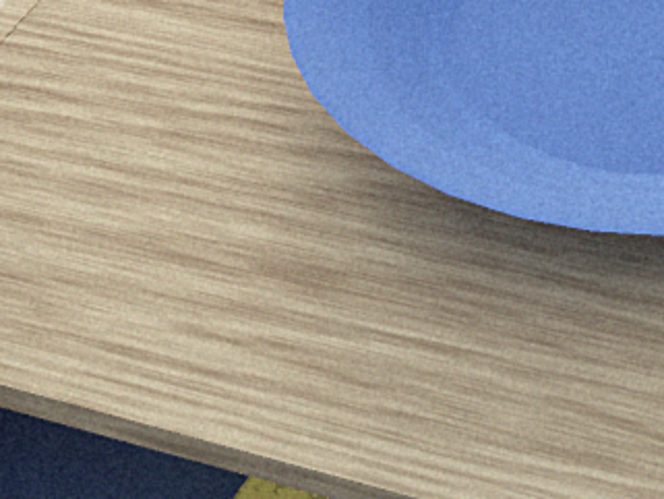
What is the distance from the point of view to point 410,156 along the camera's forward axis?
37.5cm

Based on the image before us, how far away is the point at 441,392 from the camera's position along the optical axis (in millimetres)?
354

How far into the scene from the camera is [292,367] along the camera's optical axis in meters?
0.364

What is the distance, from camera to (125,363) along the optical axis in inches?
14.60

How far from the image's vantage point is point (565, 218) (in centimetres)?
35.3

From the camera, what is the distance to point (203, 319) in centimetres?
37.7

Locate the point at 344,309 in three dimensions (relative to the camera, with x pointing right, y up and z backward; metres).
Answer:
(0.003, -0.013, -0.375)

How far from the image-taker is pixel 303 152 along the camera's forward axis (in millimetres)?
414

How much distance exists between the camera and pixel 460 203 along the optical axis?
15.54 inches

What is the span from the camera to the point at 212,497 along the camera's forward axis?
442 mm
